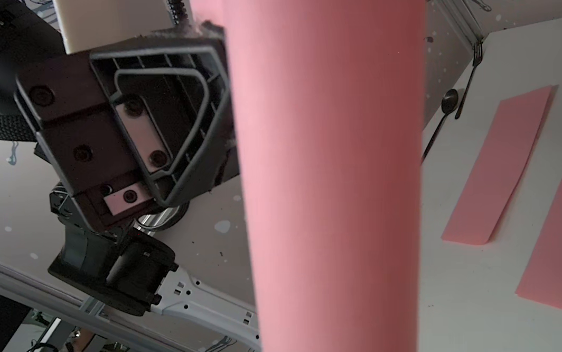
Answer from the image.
- the point at 41,213 distance from lens: 29 in
- sensor-to-point at 164,168 distance: 6 in
- distance from camera to the point at 75,123: 6 in
- the point at 45,304 to the point at 75,123 straight line: 29 in
- nearer item, the point at 450,127 vs the point at 557,66: The point at 557,66
